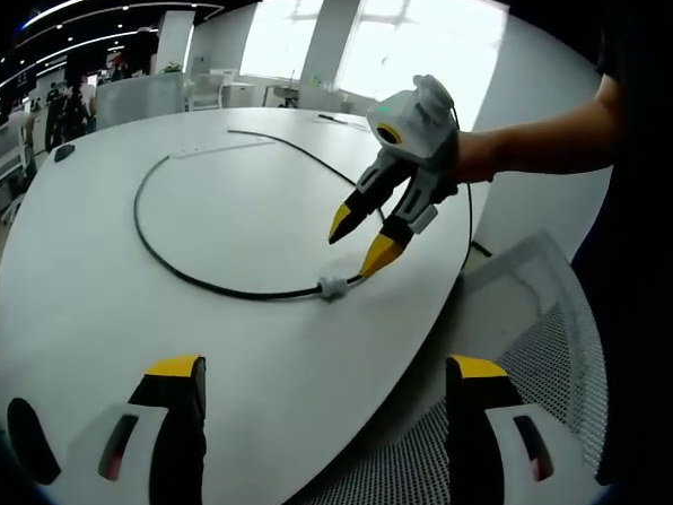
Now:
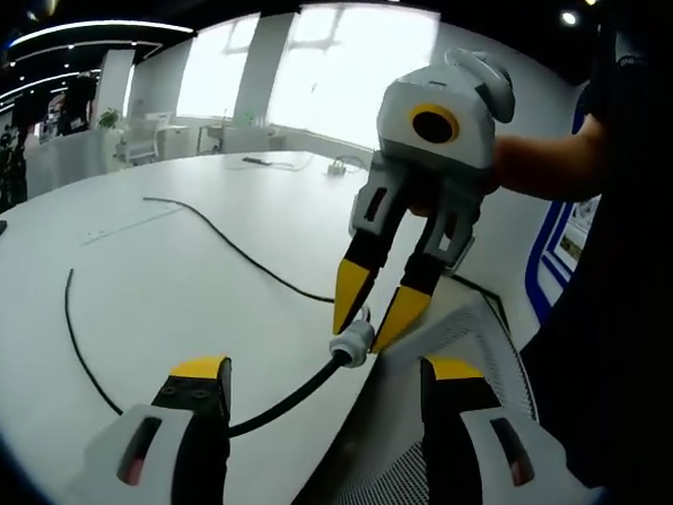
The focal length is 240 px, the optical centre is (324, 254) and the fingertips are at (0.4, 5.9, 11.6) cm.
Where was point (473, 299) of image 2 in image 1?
[539, 232]
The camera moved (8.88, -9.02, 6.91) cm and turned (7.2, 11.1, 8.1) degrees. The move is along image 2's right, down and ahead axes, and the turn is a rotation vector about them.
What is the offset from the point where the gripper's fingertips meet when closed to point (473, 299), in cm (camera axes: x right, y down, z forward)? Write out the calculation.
Same point in image 1: (539, 232)
Lens distortion: too large to triangulate
Depth by eye: about 23.4 cm
Right of the camera: about 17.2 cm
Down from the camera: about 5.3 cm
Offset = (right, down, depth) - fingertips = (17.2, 5.3, 23.4) - (0.4, 5.9, 11.6) = (16.8, -0.6, 11.8) cm
Between the fingers? no
